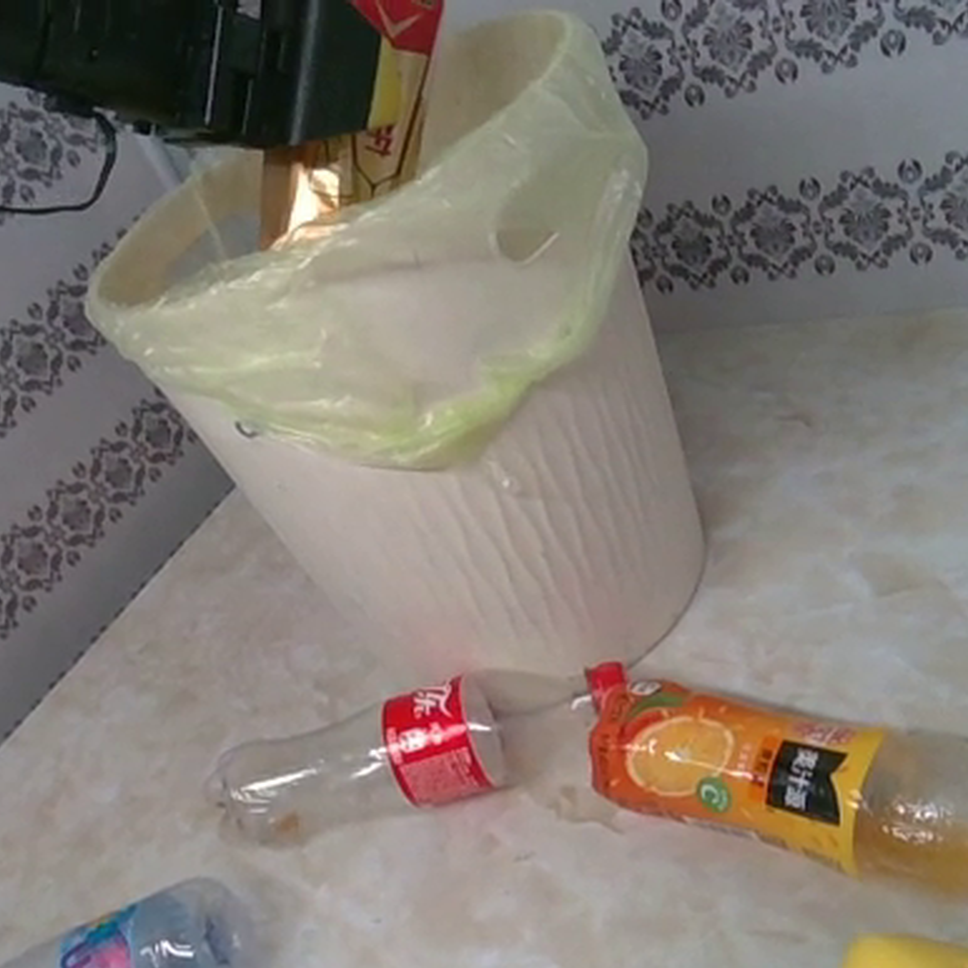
Operator: Suppose a toss meant for the orange-label bottle at 678,753 hit the orange juice bottle at 929,813 instead. Did it go wide to the right or left of the target, as seen by the camera?
Robot: right
Operator: Which side of the orange-label bottle at 678,753, left or right in the image, would need padding to protect it from a sideways knock against the red-and-white bottle at 477,733?
Robot: left
Operator: As a shutter curtain closes across the frame starting from the left, which is hidden last, the red-and-white bottle at 477,733 or the orange juice bottle at 929,813?
Robot: the orange juice bottle
